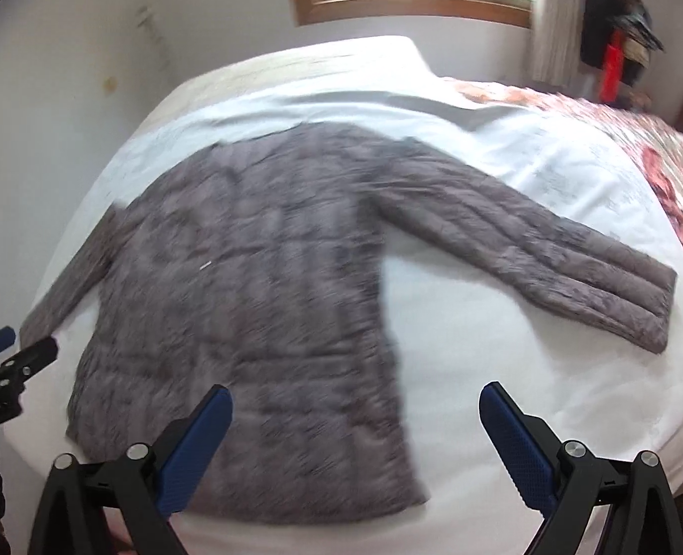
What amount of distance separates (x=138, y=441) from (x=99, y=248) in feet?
1.222

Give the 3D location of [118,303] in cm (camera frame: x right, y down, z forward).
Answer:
(-32.0, 3.2, 35.2)

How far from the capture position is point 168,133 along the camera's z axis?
68.4 centimetres

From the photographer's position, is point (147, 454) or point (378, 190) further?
point (378, 190)

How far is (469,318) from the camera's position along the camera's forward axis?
11.10 inches

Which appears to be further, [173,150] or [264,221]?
[173,150]

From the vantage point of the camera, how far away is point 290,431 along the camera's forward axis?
0.758 ft

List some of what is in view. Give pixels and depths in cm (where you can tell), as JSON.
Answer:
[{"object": "bed", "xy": [480, 367], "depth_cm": 25.6}, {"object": "sleeve cuff", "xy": [651, 307]}]

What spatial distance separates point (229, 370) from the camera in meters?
0.275

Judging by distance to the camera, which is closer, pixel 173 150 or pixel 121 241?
pixel 121 241

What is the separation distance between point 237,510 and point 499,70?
224.3 cm

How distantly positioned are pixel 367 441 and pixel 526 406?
0.156 meters

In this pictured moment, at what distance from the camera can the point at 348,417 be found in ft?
0.764

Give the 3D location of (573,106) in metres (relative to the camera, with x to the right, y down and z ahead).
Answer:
(1.196, -0.933, 1.070)

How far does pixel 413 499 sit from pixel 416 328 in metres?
0.158

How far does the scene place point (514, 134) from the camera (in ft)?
1.413

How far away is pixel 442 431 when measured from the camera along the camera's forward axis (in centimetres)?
22.9

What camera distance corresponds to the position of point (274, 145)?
1.644ft
